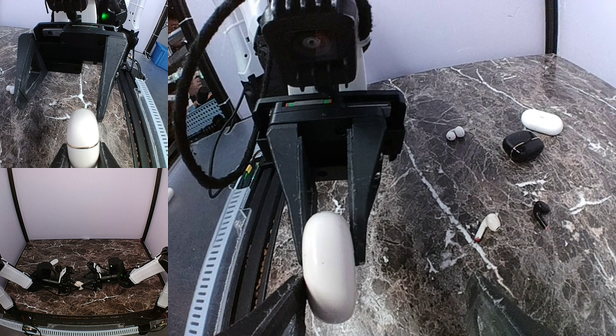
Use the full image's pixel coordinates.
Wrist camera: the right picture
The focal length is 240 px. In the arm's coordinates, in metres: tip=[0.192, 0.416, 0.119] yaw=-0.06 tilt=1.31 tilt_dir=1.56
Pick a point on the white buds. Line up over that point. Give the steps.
White buds: pixel (453, 133)
Spot straight below the gripper: (413, 333)
Gap right in the image ~ 0.080 m
Gap up in the image ~ 0.247 m
Image right, in the arm's axes = (cos(yaw), sin(yaw)) = (cos(-0.06), sin(-0.06)) = (0.998, -0.060)
Image up, in the arm's axes = (-sin(yaw), cos(yaw)) = (0.060, 0.998)
Move = gap right * image right + gap up * image up = 0.080 * (0.998, -0.060) + 0.247 * (0.060, 0.998) = (0.095, 0.242) m
Goal = tip + move = (0.192, 0.416) + (0.095, 0.242) = (0.287, 0.658) m
Distance to move = sqrt(0.095**2 + 0.242**2) = 0.260 m
Lined up before moving (within 0.02 m)? 0.260 >= 0.02, so no
